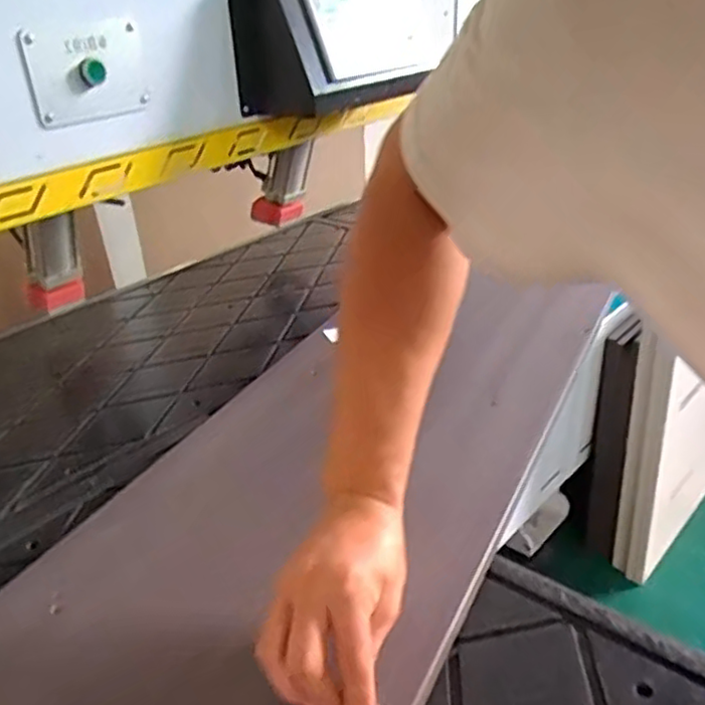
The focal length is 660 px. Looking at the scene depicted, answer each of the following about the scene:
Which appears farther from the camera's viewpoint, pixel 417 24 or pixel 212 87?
pixel 417 24

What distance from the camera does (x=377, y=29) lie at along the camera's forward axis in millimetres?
1121

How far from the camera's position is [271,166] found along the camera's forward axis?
1.21 meters

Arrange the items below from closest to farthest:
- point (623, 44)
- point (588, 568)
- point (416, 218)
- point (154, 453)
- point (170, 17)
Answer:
point (623, 44)
point (416, 218)
point (154, 453)
point (170, 17)
point (588, 568)

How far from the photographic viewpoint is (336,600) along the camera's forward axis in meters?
0.39

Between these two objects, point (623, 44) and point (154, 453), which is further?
point (154, 453)

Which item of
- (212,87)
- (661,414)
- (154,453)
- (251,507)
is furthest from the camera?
(661,414)

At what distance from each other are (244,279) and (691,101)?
992mm

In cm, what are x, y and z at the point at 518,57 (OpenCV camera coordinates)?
(7.4, -13.3, 32.0)

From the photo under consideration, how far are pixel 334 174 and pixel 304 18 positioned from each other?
36.11 inches

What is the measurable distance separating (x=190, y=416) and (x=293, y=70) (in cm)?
53.6

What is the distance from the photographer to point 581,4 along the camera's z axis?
0.890ft

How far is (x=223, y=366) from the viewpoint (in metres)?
0.91

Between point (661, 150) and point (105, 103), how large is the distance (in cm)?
71.1

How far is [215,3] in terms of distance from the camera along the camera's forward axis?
0.89 metres

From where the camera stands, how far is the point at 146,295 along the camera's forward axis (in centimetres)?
113.9

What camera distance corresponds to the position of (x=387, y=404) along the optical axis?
0.46m

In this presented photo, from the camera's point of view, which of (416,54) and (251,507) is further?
(416,54)

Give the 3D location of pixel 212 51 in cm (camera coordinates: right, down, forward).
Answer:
(-19.2, -40.7, 91.8)

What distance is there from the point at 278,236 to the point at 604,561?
3.696 feet

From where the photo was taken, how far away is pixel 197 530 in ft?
1.97

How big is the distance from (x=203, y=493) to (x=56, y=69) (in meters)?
0.51

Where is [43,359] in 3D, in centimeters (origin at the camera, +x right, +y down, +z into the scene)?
(-45.3, 1.0, 93.7)
